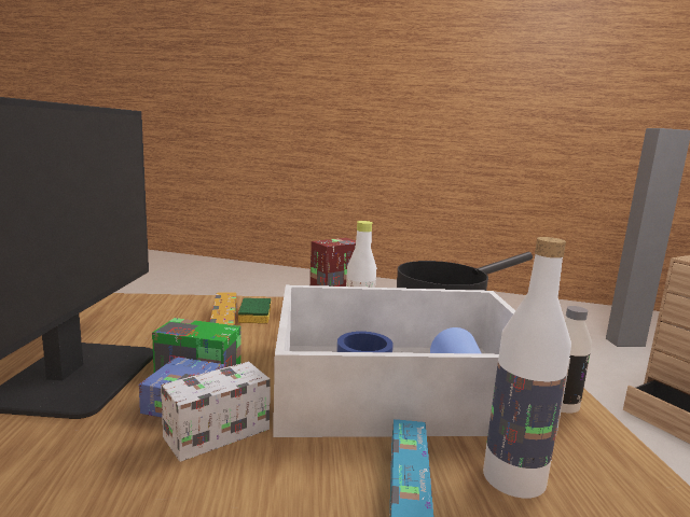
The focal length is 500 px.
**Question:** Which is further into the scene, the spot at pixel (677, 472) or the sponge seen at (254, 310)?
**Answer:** Between the spot at pixel (677, 472) and the sponge seen at (254, 310), the greater distance from the camera belongs to the spot at pixel (677, 472).

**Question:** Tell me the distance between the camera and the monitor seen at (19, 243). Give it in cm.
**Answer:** The monitor seen at (19, 243) has a depth from the camera of 64.5cm.

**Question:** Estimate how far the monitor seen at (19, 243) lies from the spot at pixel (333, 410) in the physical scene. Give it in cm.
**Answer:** The direct distance between the spot at pixel (333, 410) and the monitor seen at (19, 243) works out to 45.6cm.

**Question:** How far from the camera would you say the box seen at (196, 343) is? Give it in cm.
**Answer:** The z-distance from the camera to the box seen at (196, 343) is 79.3cm.

